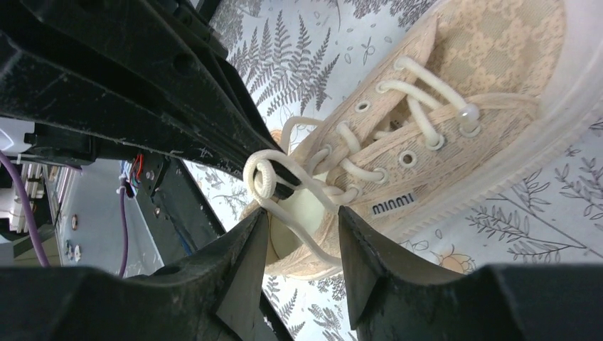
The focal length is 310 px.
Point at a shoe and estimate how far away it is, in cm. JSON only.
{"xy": [478, 101], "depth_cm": 13.9}
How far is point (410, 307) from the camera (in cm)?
5.0
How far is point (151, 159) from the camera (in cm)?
46.3
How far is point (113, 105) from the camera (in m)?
0.106
